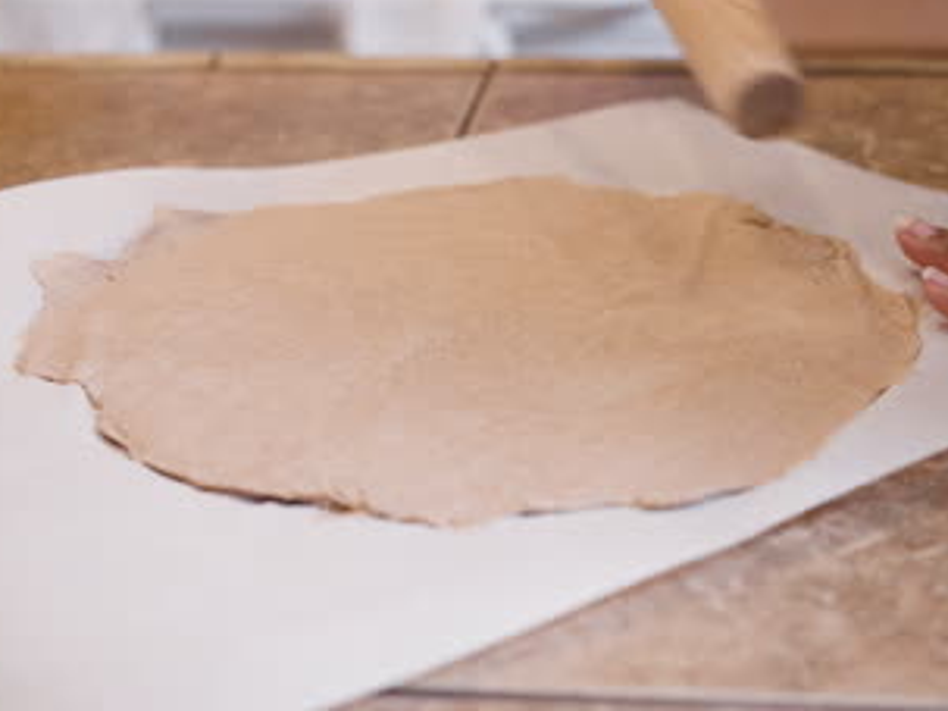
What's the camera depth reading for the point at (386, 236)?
The depth is 899 mm.
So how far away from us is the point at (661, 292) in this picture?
Estimated at 853 mm.
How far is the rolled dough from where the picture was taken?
Estimated at 814 mm.
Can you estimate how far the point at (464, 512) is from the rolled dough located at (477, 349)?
My estimate is 97 mm.
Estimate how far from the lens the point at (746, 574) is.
Approximately 709 mm.
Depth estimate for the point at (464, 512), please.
The camera is 731 mm from the point at (464, 512).
